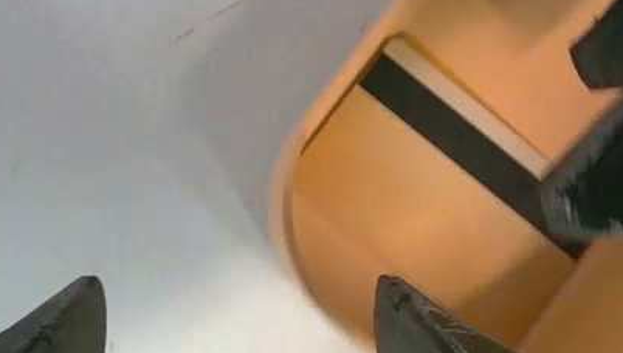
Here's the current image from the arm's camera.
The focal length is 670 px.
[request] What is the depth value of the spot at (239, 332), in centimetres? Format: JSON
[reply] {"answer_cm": 19}
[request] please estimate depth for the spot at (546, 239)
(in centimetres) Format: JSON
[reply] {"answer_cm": 21}
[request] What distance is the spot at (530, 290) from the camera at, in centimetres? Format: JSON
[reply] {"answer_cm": 20}
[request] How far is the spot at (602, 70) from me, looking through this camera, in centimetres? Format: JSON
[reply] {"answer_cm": 18}
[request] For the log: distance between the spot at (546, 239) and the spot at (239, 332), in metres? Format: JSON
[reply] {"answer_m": 0.10}
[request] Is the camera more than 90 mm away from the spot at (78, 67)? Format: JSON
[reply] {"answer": true}
